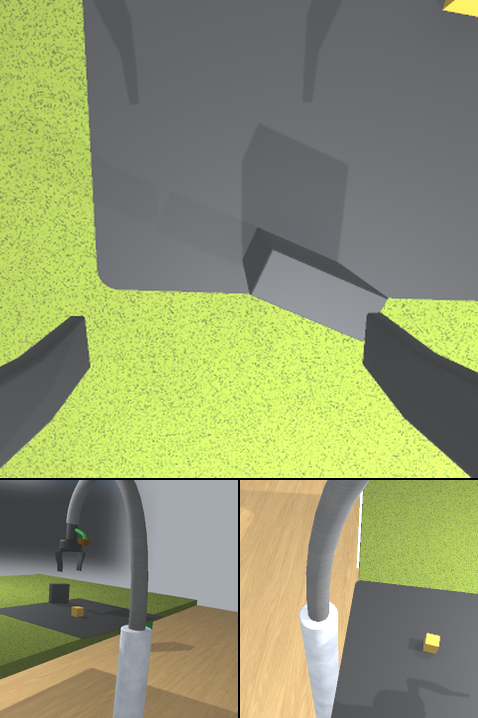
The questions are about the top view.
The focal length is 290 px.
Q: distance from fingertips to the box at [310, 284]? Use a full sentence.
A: The distance from the fingertips to the box at [310, 284] is 6.7 centimetres.
